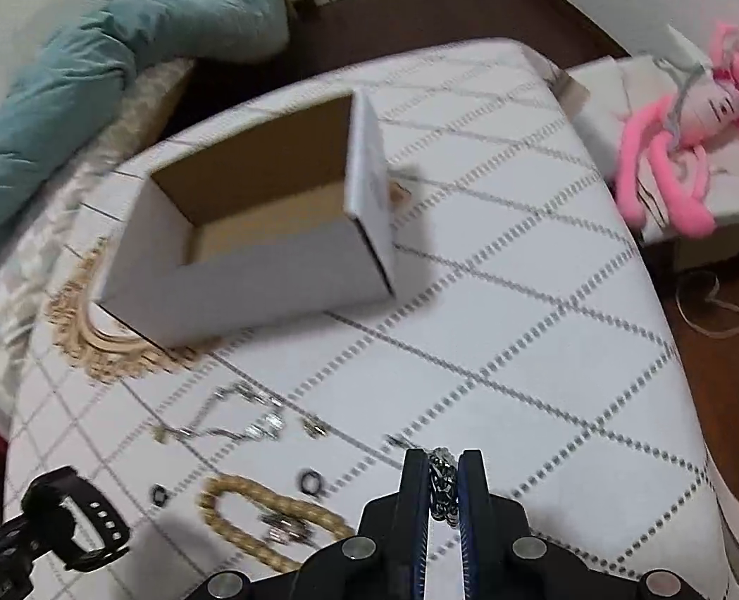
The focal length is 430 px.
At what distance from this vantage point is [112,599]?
0.674 feet

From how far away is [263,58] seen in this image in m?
1.226

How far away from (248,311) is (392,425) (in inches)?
4.37

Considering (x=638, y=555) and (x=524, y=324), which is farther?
(x=524, y=324)

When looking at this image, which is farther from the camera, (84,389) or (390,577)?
(84,389)

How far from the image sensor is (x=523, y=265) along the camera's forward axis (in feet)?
0.774

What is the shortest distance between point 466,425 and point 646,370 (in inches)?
3.78

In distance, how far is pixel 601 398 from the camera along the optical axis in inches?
7.22

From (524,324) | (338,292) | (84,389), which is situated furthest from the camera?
(84,389)

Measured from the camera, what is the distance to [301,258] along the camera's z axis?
0.218 metres

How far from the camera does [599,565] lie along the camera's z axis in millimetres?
144

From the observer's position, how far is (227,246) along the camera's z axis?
1.051 feet

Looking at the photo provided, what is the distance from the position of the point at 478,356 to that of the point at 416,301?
4.9cm

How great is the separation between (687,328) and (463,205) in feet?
1.846

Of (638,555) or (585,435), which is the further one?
(585,435)

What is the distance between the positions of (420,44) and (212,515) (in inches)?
59.16

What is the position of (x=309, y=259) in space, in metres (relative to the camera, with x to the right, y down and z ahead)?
(-0.031, -0.021, 0.219)

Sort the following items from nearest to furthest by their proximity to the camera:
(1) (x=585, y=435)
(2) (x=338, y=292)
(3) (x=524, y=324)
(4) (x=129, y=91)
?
(1) (x=585, y=435) → (3) (x=524, y=324) → (2) (x=338, y=292) → (4) (x=129, y=91)

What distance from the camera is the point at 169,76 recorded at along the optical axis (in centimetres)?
77.9

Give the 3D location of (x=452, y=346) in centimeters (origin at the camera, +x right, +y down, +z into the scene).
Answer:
(4.3, 2.4, 22.4)

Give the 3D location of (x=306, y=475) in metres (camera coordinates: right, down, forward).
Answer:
(-0.035, 0.089, 0.211)

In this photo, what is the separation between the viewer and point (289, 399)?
0.238m

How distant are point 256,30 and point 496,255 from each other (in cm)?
115.5
